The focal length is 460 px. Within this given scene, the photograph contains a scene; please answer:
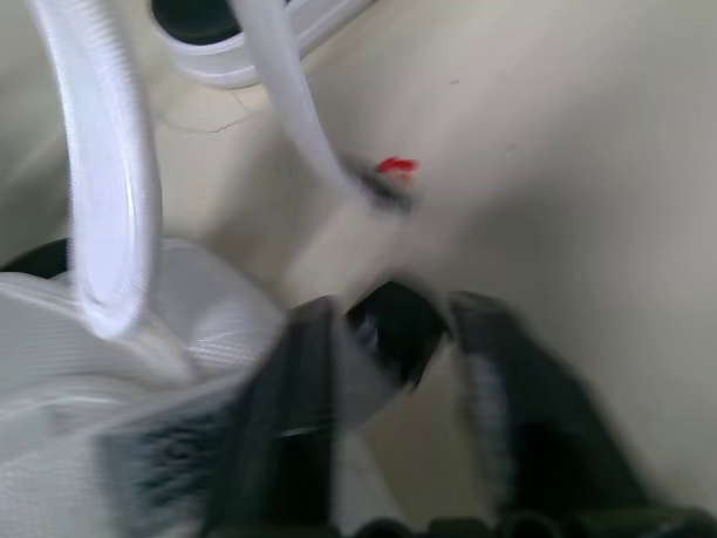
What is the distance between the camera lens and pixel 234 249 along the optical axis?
15.3 cm

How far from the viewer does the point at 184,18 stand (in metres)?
0.187

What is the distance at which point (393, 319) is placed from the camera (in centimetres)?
9.9

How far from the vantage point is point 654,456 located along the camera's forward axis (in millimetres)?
95

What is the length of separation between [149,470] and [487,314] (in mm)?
63

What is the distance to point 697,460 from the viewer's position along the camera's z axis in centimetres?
9.2

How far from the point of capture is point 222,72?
0.188m

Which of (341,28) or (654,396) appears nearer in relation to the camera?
(654,396)

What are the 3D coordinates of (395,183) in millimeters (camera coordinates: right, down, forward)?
(12, -27, 145)

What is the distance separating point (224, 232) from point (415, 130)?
2.88 inches

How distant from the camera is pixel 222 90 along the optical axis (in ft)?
0.612

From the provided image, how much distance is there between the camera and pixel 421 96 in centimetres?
15.7

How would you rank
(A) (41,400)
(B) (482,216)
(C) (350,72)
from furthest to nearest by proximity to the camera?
(C) (350,72), (B) (482,216), (A) (41,400)

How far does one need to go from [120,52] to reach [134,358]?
0.188 ft

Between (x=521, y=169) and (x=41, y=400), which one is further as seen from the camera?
(x=521, y=169)

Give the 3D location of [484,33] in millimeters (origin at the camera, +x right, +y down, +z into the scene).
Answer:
(44, -83, 161)

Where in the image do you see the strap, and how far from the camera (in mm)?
(384, 332), 98 mm

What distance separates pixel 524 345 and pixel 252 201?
0.110 metres
